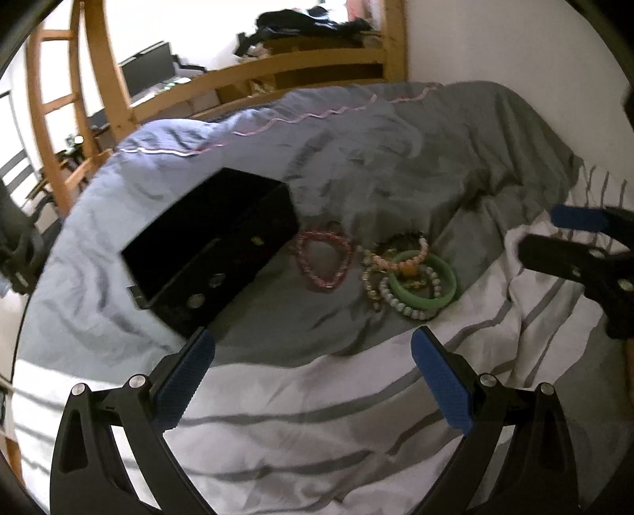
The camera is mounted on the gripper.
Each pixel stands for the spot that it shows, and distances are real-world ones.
From the spot at (x=250, y=451), how far is the spot at (x=489, y=233)?
Answer: From the spot at (x=250, y=451) to the spot at (x=489, y=233) it is 31.9 cm.
what is distance of the spot at (x=493, y=106) to the camera
Answer: The camera sees the spot at (x=493, y=106) at a depth of 36.7 cm.
Is it more than 20 cm from the camera to the spot at (x=108, y=256)? True or false?
Answer: True
Tell me the distance from the camera to the spot at (x=213, y=372).
Answer: Measured from the camera, the spot at (x=213, y=372) is 15.8 cm away.
Which object, the spot at (x=480, y=130) or the spot at (x=445, y=321), has more distance to the camera?
Answer: Between the spot at (x=480, y=130) and the spot at (x=445, y=321), the greater distance from the camera belongs to the spot at (x=480, y=130).
Is the spot at (x=489, y=233) more remote from the camera than the spot at (x=250, y=451)? True or false?
Answer: True
What is the direct line distance between the spot at (x=493, y=106) and the spot at (x=213, y=372)?
Answer: From the spot at (x=493, y=106) to the spot at (x=213, y=372) it is 70.5 cm.
